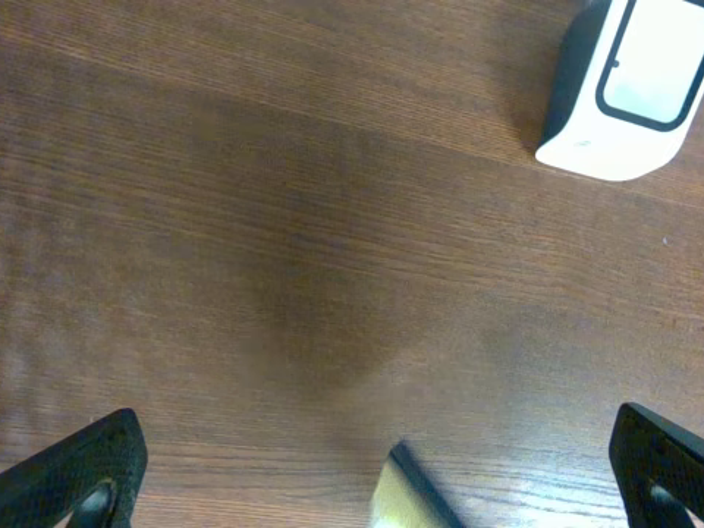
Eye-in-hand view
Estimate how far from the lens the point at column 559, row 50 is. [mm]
379 millimetres, roughly.
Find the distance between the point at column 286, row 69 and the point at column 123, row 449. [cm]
Estimated: 31.2 centimetres.
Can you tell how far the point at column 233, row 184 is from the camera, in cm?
The point at column 233, row 184 sits about 34.3 centimetres away.
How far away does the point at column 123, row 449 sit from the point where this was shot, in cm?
It's roughly 9.0 centimetres from the lens.
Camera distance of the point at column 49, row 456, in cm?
It's about 7.4 centimetres away.
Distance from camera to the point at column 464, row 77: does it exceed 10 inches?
Yes.
